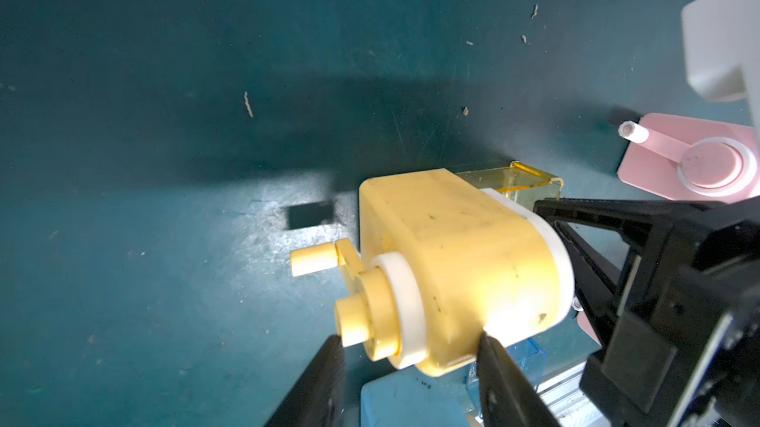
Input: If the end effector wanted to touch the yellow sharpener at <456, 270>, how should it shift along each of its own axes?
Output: 0.5 inches right / 1.1 inches up / 0.3 inches forward
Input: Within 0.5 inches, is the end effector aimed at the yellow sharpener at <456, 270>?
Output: no
